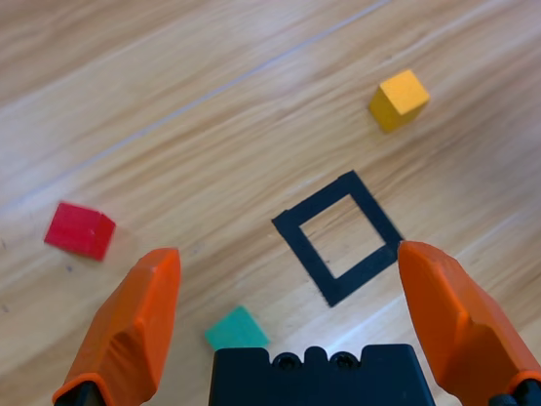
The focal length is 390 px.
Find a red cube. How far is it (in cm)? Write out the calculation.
Location: (79, 229)
Opposite edges: (73, 251), (88, 208)
Size in the image = sqrt((88 - 73)^2 + (251 - 208)^2) = 46 px
Actual size ≈ 4.0 cm
Depth = focal length * actual size / size in the image = 390 * 4.0 / 46 = 33.9 cm
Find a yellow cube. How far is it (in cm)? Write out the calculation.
Location: (400, 98)
Opposite edges: (386, 81), (410, 120)
Size in the image = sqrt((410 - 386)^2 + (120 - 81)^2) = 46 px
Actual size ≈ 4.7 cm
Depth = focal length * actual size / size in the image = 390 * 4.7 / 46 = 39.8 cm
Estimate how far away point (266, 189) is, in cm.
39.2
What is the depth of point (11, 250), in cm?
36.9
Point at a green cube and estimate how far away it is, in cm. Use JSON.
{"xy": [238, 331], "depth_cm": 31.7}
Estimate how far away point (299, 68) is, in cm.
42.7
